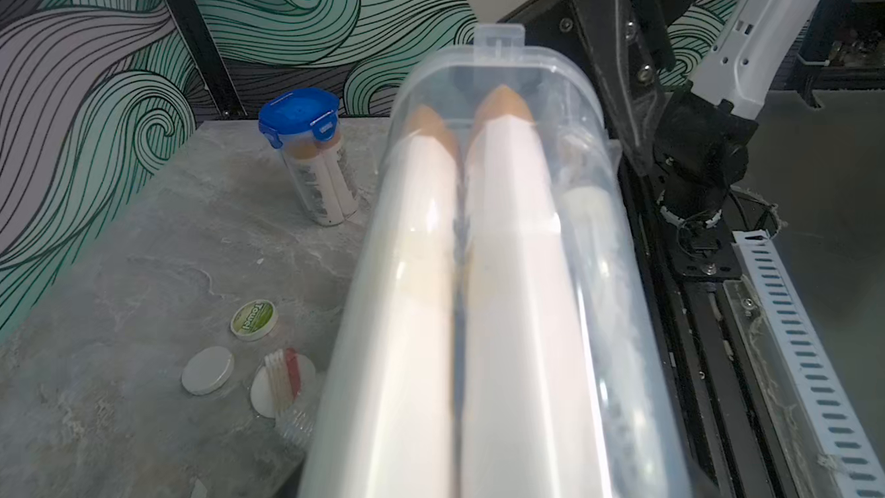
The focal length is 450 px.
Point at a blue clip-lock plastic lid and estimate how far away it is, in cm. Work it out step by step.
Pixel: (303, 112)
Edge pixels: (259, 123), (336, 111)
Size in the image = sqrt((336 - 259)^2 + (123 - 111)^2) = 78 px
True size ≈ 8.6 cm
Distance = focal length * true size / size in the image = 450 * 8.6 / 78 = 49.6 cm
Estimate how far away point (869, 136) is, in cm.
61.8
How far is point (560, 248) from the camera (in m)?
0.090
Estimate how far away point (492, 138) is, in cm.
11.3
